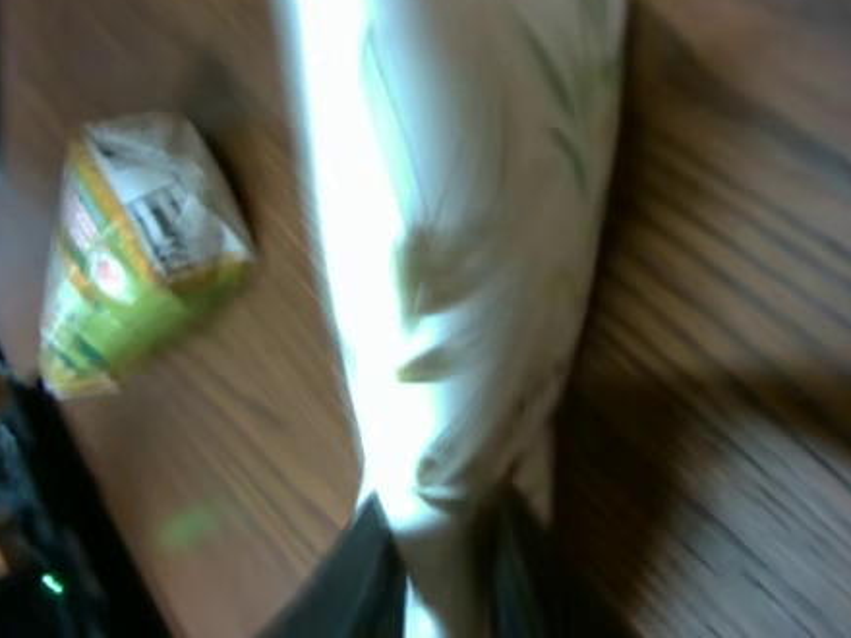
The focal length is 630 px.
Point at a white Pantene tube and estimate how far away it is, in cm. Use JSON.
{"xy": [457, 37], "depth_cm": 8.6}
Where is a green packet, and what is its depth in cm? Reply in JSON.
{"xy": [151, 244], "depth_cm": 17.5}
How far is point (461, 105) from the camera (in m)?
0.086
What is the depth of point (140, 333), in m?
0.201
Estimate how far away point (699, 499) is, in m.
0.111
